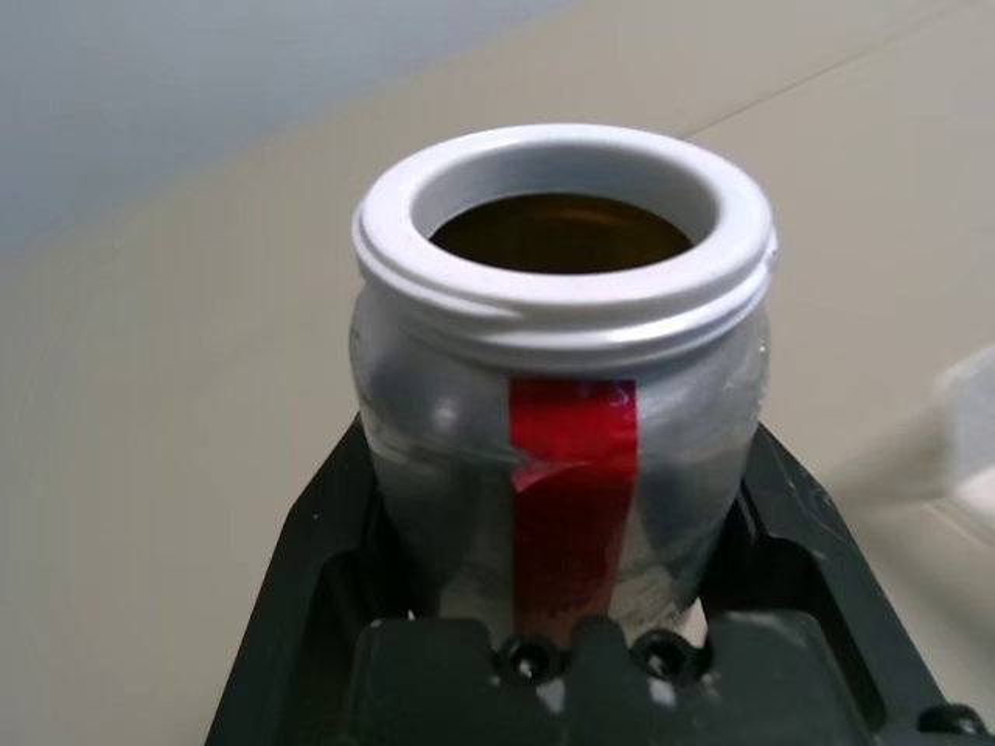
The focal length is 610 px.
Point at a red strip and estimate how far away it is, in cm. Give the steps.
Position in the image: (576, 434)
Endpoints: (513, 512), (627, 512)
Span in the image = 627 − 513 = 114 px
Actual span ≈ 1.2 cm
Distance = focal length × actual span / span in the image = 610 × 1.2 / 114 = 6.4 cm
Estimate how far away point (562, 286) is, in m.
0.060
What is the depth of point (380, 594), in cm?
8.3
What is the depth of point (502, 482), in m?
0.066
